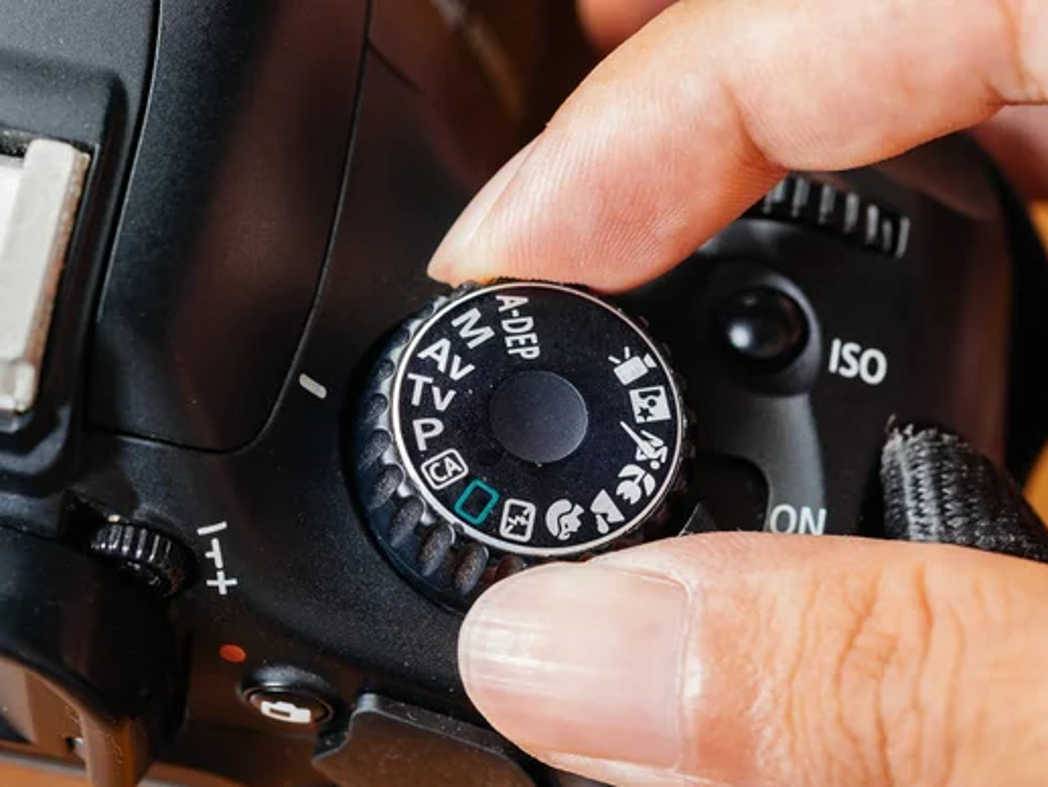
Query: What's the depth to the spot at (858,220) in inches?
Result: About 6.6 inches.
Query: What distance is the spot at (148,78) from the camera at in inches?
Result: The spot at (148,78) sits about 5.9 inches away.
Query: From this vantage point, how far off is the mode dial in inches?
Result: The camera is 5.8 inches from the mode dial.
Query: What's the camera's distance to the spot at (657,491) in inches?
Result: The spot at (657,491) sits about 5.8 inches away.
